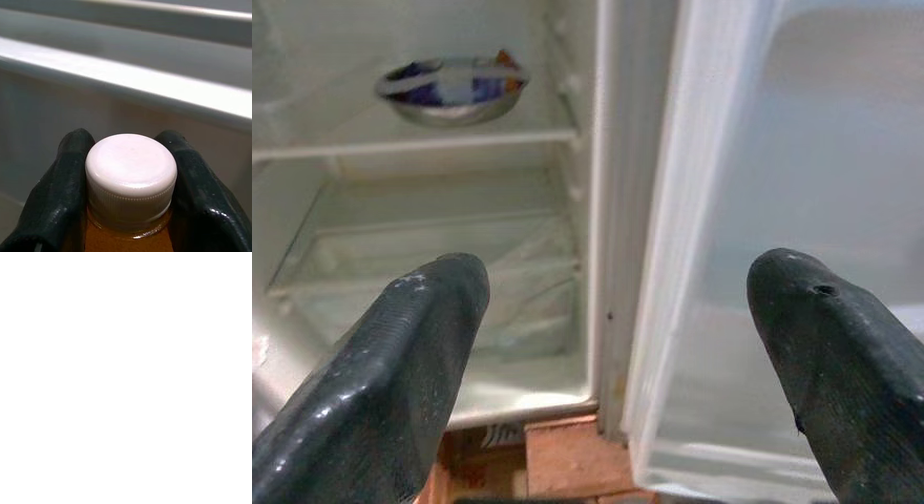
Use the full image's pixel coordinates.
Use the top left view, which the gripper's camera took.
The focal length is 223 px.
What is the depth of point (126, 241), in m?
0.07
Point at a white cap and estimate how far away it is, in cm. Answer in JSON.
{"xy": [130, 164], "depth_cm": 6.6}
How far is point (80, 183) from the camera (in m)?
0.06
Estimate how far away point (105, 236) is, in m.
0.07
